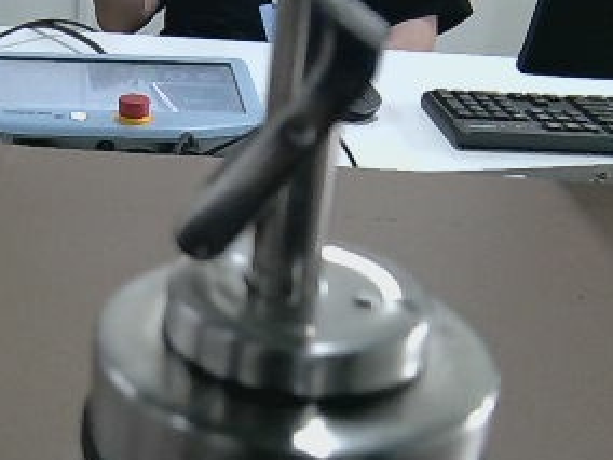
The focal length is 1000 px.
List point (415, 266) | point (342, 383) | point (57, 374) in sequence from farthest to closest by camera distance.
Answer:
point (415, 266) > point (57, 374) > point (342, 383)

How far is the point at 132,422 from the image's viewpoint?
0.400 feet

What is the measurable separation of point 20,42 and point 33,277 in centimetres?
78.5

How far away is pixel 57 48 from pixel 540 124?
54.2cm

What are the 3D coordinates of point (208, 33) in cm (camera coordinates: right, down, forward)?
(-16.3, -32.4, 166.9)

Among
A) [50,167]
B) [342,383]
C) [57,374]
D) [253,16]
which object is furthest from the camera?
[253,16]

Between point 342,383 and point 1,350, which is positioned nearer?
point 342,383

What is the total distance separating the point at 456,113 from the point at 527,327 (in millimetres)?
589

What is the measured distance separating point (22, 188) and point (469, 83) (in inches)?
30.05

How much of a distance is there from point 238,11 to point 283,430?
1.58m

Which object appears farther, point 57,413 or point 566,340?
point 566,340

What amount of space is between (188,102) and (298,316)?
2.838 ft

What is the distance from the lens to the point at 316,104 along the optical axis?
116mm

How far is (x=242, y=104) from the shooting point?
97.3cm

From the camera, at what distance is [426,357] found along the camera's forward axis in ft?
0.42

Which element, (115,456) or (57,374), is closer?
(115,456)

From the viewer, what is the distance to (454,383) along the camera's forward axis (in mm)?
126

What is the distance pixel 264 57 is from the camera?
1.23 meters

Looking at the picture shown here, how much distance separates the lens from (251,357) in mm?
118

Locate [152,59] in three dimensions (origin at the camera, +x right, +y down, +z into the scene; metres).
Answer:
(-0.166, -0.184, 1.078)

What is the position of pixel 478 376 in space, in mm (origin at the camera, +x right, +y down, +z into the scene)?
(30, 26, 181)

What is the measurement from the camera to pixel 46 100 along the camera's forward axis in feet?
3.07

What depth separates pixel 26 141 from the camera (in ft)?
2.87
